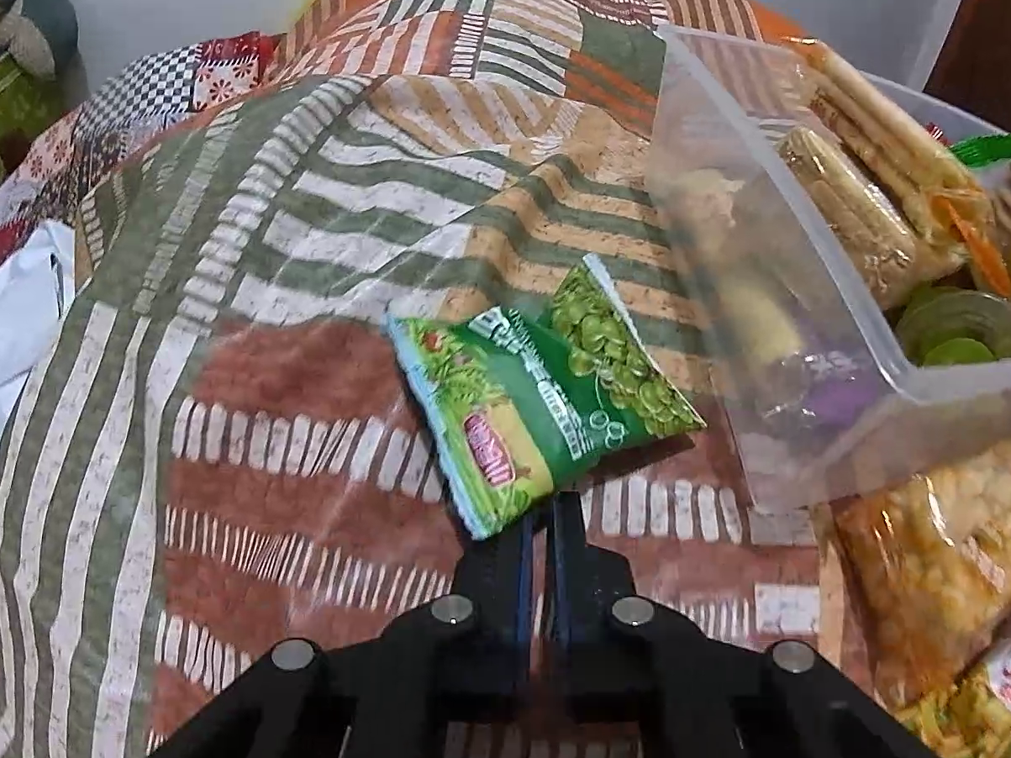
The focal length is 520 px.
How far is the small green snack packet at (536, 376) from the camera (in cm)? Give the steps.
Real span ≈ 5.8 cm
Endpoints: (431, 430), (633, 327)
Apparent span = √((633 − 431)² + (430 − 327)²) = 227 px
Distance from the camera = focal length × real span / apparent span = 520 × 5.8 / 227 = 13.3 cm
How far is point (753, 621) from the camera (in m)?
0.11
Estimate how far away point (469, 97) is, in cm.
23.1
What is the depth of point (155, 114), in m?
0.53
